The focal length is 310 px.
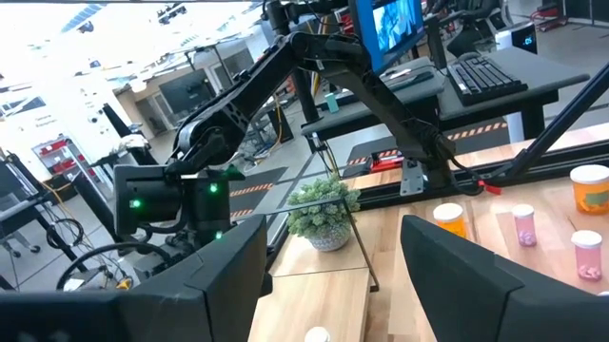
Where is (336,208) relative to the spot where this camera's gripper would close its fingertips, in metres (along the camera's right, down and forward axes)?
(0.045, 0.046, 0.473)

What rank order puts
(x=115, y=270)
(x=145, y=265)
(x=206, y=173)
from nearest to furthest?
1. (x=145, y=265)
2. (x=206, y=173)
3. (x=115, y=270)

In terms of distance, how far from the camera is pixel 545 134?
0.54 meters

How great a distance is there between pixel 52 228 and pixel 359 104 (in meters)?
3.16

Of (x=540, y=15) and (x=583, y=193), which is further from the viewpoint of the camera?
(x=540, y=15)

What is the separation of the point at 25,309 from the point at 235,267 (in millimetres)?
41

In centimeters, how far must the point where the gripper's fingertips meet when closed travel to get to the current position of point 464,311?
4.9

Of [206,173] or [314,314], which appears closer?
[206,173]

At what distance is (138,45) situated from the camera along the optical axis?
4.32 metres

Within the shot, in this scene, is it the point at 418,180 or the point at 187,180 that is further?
the point at 418,180

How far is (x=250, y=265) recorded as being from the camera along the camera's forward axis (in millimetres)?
84

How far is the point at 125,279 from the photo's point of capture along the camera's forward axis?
284.2 cm

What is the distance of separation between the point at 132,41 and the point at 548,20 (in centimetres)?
594.3

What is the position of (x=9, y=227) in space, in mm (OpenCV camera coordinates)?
(-2494, 448, 2553)

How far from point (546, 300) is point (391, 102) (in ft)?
1.71

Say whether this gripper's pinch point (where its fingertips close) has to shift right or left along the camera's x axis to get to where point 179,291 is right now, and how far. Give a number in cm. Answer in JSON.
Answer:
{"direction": "left", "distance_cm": 3.4}

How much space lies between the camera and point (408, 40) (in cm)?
86.9

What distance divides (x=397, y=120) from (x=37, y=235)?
512.3 cm

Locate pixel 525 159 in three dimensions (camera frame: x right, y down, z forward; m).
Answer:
(0.404, -0.028, 0.565)

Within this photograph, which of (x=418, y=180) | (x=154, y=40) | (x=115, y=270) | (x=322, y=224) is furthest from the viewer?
(x=154, y=40)

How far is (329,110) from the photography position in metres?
1.06

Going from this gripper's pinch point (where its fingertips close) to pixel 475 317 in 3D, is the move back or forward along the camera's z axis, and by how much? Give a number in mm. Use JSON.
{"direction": "back", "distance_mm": 43}

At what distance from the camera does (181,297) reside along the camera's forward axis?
0.05 meters

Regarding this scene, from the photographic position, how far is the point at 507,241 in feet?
1.58

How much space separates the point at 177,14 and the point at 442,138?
4.87 metres

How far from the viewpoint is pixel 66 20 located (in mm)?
3868

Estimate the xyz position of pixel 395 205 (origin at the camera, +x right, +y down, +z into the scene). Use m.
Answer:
(0.197, 0.071, 0.691)
